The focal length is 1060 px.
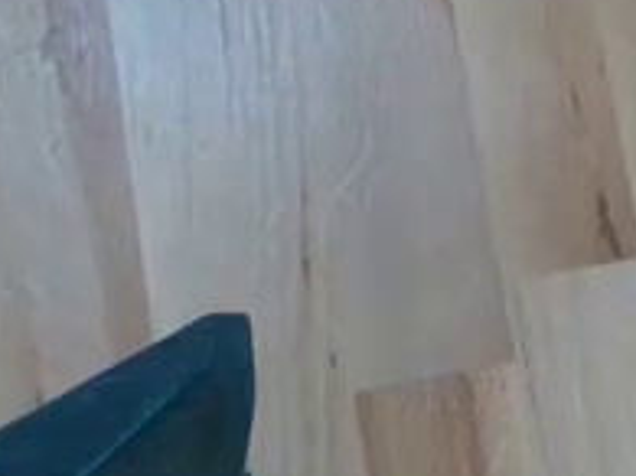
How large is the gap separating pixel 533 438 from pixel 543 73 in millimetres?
97

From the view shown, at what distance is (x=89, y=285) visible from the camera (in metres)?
0.244

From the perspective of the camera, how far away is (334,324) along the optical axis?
25.7cm

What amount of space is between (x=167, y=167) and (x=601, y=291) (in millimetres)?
117

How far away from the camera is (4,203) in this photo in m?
0.241

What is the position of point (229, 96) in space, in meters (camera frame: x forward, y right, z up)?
(0.257, -0.020, 0.034)

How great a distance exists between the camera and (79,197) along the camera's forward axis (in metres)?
0.245

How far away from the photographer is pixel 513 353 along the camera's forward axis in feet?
0.878

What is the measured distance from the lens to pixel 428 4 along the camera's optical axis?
273 millimetres

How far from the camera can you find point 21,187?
0.795 feet

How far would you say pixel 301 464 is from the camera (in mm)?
251

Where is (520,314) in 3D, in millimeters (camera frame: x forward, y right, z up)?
(270, 53, -20)

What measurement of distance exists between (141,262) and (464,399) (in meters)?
0.085

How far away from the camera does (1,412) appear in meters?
0.236

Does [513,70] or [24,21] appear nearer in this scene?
[24,21]

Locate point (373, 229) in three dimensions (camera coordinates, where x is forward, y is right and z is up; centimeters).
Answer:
(26.2, 1.4, 0.2)

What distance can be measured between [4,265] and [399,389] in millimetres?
94

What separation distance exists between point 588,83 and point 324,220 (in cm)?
8.5

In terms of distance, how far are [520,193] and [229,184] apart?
7.6cm

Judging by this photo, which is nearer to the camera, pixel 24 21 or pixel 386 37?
pixel 24 21

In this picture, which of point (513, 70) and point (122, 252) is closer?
point (122, 252)
